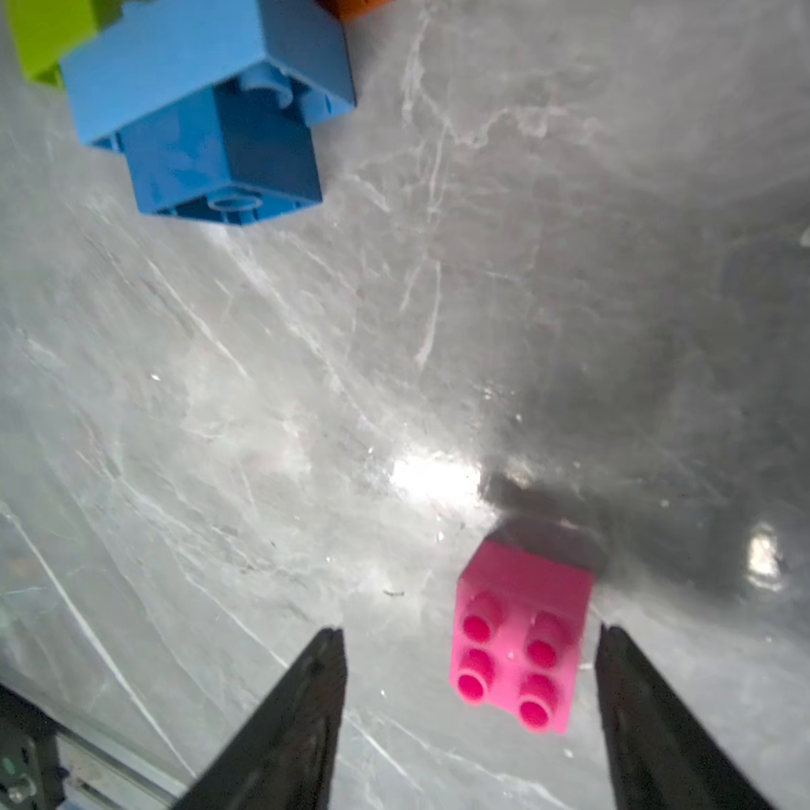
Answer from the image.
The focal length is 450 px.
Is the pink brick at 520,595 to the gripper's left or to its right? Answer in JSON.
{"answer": "right"}
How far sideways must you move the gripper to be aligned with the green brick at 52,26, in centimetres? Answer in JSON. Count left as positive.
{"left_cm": 9.6}
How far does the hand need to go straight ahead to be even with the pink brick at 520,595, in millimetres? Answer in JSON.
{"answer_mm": 13}
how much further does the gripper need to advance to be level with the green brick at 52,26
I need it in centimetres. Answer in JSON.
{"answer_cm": 6.7}
